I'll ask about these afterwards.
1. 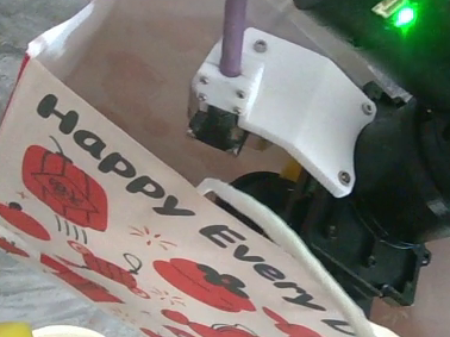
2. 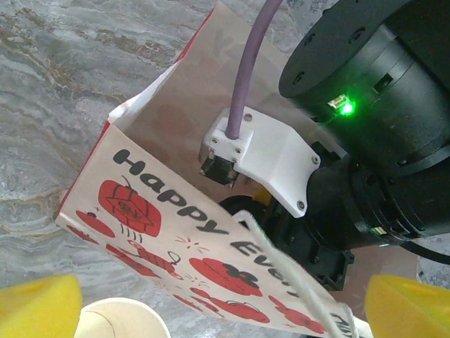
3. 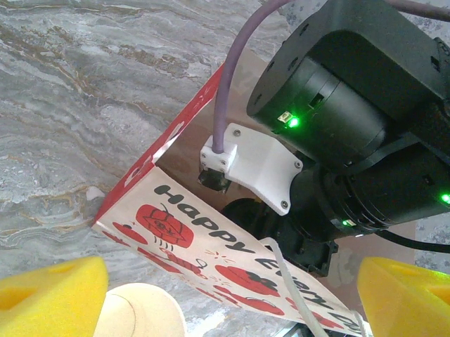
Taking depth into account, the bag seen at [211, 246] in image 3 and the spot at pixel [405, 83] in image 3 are 6 inches apart.
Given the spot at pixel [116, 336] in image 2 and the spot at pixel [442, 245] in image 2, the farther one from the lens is the spot at pixel [442, 245] in image 2.
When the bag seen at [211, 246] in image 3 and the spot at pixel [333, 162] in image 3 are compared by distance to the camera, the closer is the spot at pixel [333, 162] in image 3.
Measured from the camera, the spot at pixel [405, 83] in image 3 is 4 inches away.
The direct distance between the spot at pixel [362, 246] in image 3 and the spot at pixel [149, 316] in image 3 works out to 9 inches.
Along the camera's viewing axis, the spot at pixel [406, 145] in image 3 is 5 inches out.
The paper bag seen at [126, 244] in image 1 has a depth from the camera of 9 inches.
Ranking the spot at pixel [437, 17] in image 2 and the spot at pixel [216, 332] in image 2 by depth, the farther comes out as the spot at pixel [216, 332] in image 2.
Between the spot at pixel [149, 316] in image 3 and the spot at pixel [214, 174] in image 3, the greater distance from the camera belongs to the spot at pixel [149, 316] in image 3.
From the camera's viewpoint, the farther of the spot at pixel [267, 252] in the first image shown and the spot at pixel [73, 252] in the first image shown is the spot at pixel [73, 252] in the first image shown.
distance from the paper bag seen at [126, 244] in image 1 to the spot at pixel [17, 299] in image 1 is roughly 7 inches
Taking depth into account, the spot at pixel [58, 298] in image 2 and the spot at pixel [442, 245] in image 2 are 31 inches apart.
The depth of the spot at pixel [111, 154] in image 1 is 7 inches.
